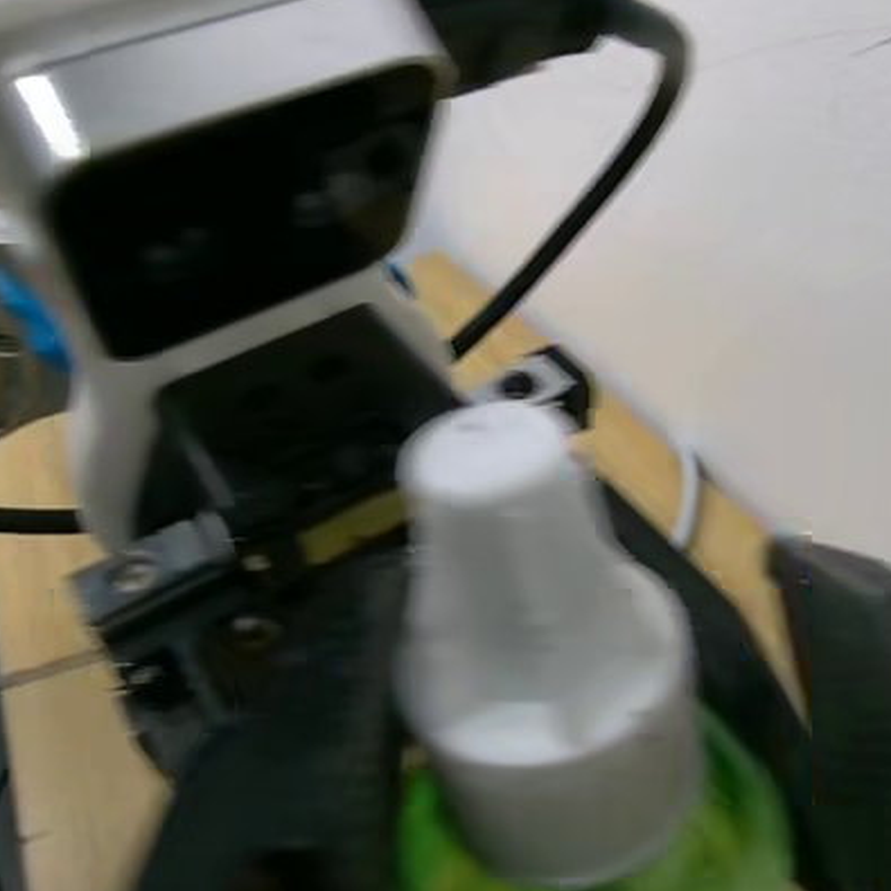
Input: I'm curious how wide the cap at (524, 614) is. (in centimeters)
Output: 2.7 cm
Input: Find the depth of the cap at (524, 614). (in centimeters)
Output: 7.3 cm
